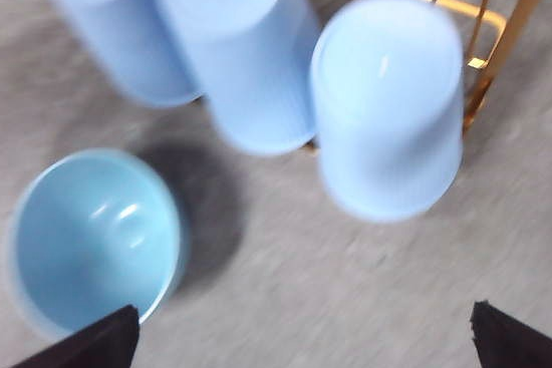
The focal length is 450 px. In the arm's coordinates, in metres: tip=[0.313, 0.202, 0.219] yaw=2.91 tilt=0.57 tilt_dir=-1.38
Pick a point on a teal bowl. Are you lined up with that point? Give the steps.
Teal bowl: pixel (101, 242)
Going straight down, the gripper lands at: (374, 294)
Error right in the picture ~ -0.197 m
Error up in the picture ~ 0.035 m
Picture right, in the arm's axes = (cos(yaw), sin(yaw)) = (cos(2.91), sin(2.91)) = (-0.973, 0.230)
Picture up, in the arm's axes = (-sin(yaw), cos(yaw)) = (-0.230, -0.973)
Move = error right * picture right + error up * picture up = -0.197 * (-0.973, 0.230) + 0.035 * (-0.230, -0.973) = (0.184, -0.079) m
Goal = tip + move = (0.313, 0.202) + (0.184, -0.079) = (0.497, 0.123) m
Length of the move = sqrt(0.184**2 + (-0.079)**2) = 0.200 m
Lined up (within 0.02 m)? 0.200 >= 0.02, so no
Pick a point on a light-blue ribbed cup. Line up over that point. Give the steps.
Light-blue ribbed cup: pixel (387, 58)
Going straight down, the gripper lands at: (374, 294)
Error right in the picture ~ 0.020 m
Error up in the picture ~ 0.091 m
Picture right, in the arm's axes = (cos(yaw), sin(yaw)) = (cos(2.91), sin(2.91)) = (-0.973, 0.230)
Picture up, in the arm's axes = (-sin(yaw), cos(yaw)) = (-0.230, -0.973)
Move = error right * picture right + error up * picture up = 0.020 * (-0.973, 0.230) + 0.091 * (-0.230, -0.973) = (-0.040, -0.084) m
Goal = tip + move = (0.313, 0.202) + (-0.040, -0.084) = (0.273, 0.118) m
Length of the move = sqrt((-0.040)**2 + (-0.084)**2) = 0.093 m
Lined up already (within 0.02 m)? 0.093 >= 0.02, so no
